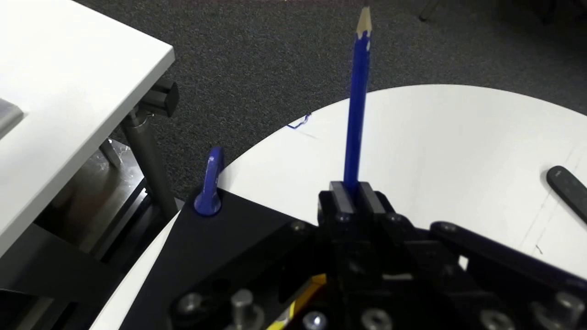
| distance from camera to the spot at 384,125 (centimetres) | 46.9 |
| distance from camera to the spot at 43,191 (centimetres) | 31.5 |
| distance from camera to the spot at 33,211 (centimetres) | 31.4 |
| distance from camera to the spot at 475,181 (centimetres) | 45.6 |
| distance from camera to the spot at 176,48 (centimetres) | 140.6 |
